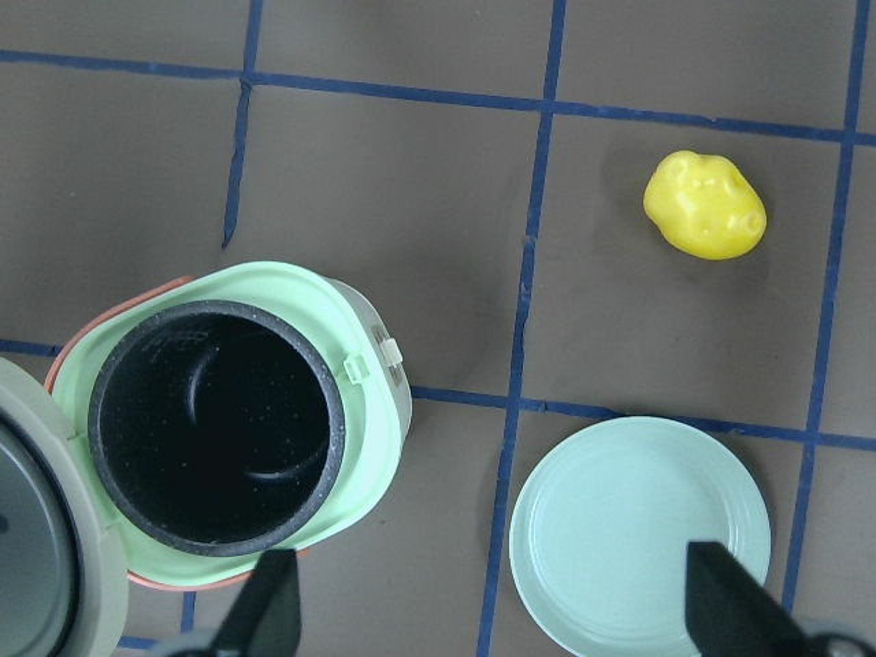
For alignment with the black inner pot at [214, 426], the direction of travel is left.
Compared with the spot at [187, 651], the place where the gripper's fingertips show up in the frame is higher.
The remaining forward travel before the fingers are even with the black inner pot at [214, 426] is 29.4 cm.
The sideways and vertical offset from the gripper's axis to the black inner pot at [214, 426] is 17.6 cm left and 4.0 cm down.
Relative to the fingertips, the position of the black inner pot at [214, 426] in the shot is higher.
